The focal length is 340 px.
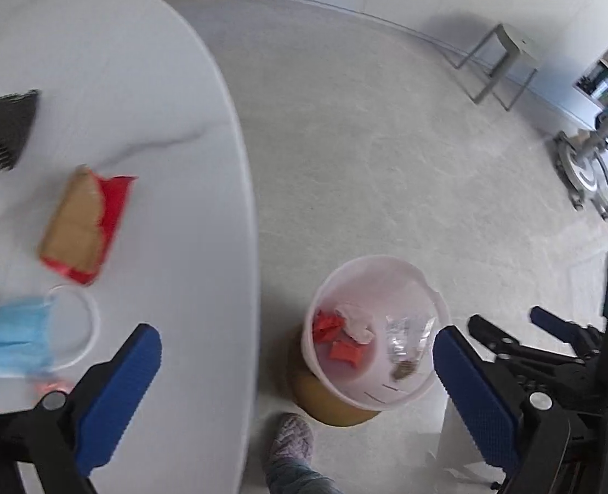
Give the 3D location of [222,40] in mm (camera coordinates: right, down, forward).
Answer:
(-377, -967, 1344)

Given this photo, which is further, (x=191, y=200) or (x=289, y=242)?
(x=289, y=242)

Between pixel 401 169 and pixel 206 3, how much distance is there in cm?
137.3

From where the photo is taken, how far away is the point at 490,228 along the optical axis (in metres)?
1.292

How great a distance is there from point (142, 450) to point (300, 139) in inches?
46.08

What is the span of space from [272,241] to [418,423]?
0.780 m

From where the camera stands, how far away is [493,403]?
70 millimetres

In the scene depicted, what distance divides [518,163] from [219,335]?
5.951 ft

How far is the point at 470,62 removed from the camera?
1.721 m

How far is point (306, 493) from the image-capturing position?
544 mm

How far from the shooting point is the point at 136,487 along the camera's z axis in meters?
0.196

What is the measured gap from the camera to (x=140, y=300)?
248 millimetres

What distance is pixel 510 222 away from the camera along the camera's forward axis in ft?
4.390

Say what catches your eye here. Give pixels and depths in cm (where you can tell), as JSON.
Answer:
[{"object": "white table", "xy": [171, 113], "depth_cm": 30.9}, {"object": "grey stool", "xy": [509, 57], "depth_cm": 126.8}, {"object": "pink bin", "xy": [340, 279], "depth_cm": 57.1}, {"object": "blue face mask", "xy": [1, 344]}]

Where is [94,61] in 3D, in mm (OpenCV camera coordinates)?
(-260, -229, 313)

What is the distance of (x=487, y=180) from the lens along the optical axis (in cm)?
138.6

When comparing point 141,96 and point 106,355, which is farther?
point 141,96

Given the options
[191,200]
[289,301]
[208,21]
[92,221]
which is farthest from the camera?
[208,21]
